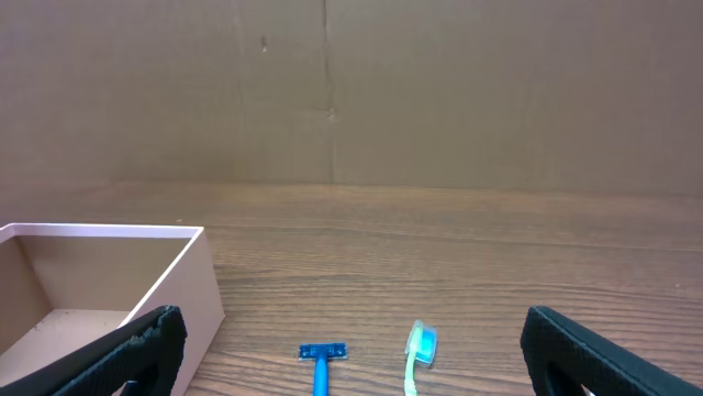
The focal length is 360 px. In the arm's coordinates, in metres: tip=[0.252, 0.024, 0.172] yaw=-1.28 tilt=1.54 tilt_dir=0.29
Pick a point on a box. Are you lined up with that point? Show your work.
Box: pixel (91, 274)
Spot straight below the gripper: below the picture
Error right in the picture ≈ -0.255 m
Error up in the picture ≈ 0.203 m
Picture right, in the arm's axes = (cos(yaw), sin(yaw)) = (cos(-1.28), sin(-1.28)) = (0.287, -0.958)
Picture up, in the arm's axes = (-sin(yaw), cos(yaw)) = (0.958, 0.287)
Move = error right · picture right + error up · picture up = -0.255 · (0.287, -0.958) + 0.203 · (0.958, 0.287) = (0.121, 0.303) m
Target = tip + move = (0.252, 0.024) + (0.121, 0.303) = (0.373, 0.327) m
Distance to move = √(0.121² + 0.303²) = 0.326 m
Lined up (within 0.02 m)? 0.326 ≥ 0.02, so no
